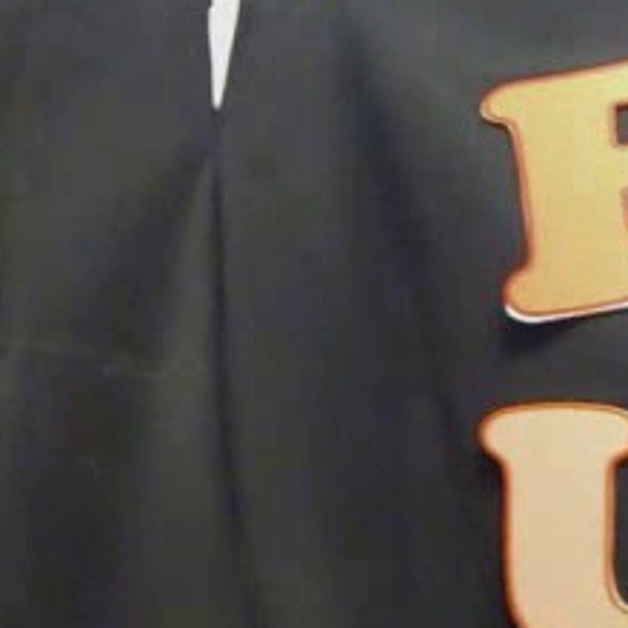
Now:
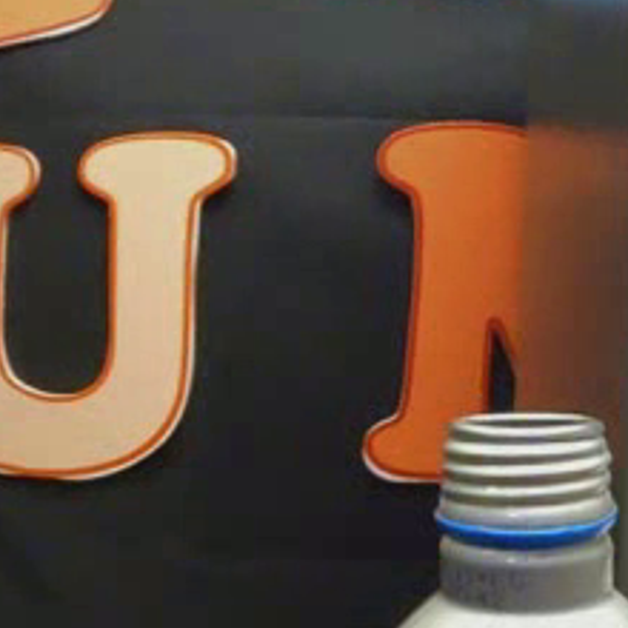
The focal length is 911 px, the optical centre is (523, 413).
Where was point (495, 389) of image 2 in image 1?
out of view
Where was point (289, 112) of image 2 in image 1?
out of view
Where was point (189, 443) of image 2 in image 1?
out of view
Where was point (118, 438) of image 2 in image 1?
out of view
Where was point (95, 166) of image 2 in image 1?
out of view
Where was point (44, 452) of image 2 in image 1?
out of view
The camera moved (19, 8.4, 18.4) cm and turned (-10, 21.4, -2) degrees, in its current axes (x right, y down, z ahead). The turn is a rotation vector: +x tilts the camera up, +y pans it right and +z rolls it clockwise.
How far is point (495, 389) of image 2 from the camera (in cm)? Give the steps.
Same point in image 1: out of view, so can't triangulate
Depth ≈ 69.3 cm
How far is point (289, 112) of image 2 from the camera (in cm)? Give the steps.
Same point in image 1: out of view, so can't triangulate
Depth ≈ 67.6 cm
